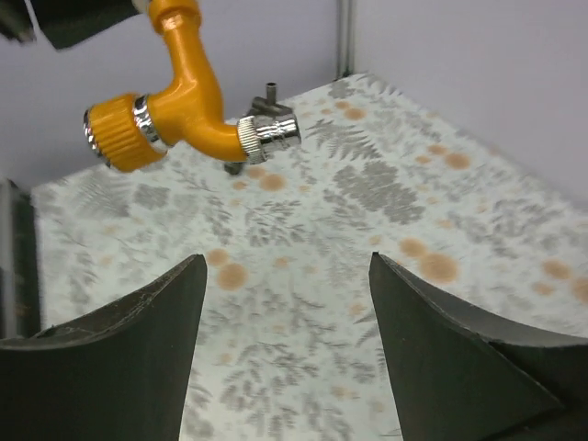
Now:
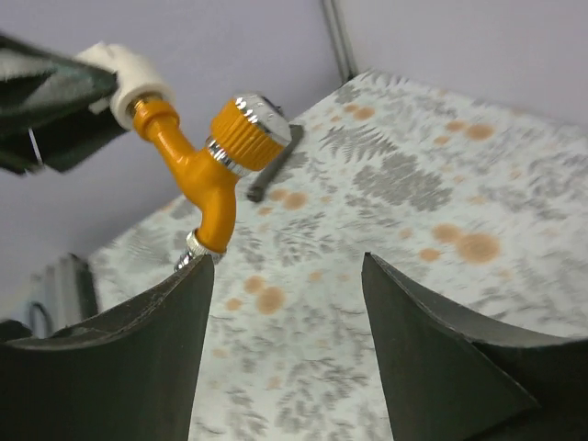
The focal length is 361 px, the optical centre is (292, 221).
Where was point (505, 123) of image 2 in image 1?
[481, 159]
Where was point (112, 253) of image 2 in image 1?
[61, 190]
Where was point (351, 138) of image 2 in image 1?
[338, 134]
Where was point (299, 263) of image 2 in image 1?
[267, 245]
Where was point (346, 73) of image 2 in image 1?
[343, 69]
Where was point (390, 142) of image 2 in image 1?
[374, 149]
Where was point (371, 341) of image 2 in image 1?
[329, 336]
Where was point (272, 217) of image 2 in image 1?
[246, 193]
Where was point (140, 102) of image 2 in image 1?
moved
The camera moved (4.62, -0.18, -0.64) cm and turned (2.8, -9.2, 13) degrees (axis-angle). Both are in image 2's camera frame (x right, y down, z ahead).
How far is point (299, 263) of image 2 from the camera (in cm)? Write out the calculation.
Match in image 1: (267, 245)
Lens distortion: small
Without the rotation = (267, 245) rotated by (-2.8, 9.2, -13) degrees = (333, 261)
Shift in x = 333 − 299 = 34 px
Pixels from centre = 333 − 292 = 41 px
Depth = (focal length × move right − pixels from centre × move ahead) / shift = (361 × 4.62 − 41 × (-0.64)) / 34 = (1667.82 − (-26.24)) / 34 = 1694.06 / 34 = 49.8 cm
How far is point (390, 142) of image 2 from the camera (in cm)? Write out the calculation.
Match in image 1: (374, 149)
Lens distortion: small
Without the rotation = (374, 149) rotated by (-2.8, 9.2, -13) degrees = (419, 140)
Shift in x = 419 − 390 = 29 px
Pixels from centre = 419 − 292 = 127 px
Depth = (focal length × move right − pixels from centre × move ahead) / shift = (361 × 4.62 − 127 × (-0.64)) / 29 = (1667.82 − (-81.28)) / 29 = 1749.1 / 29 = 60.3 cm
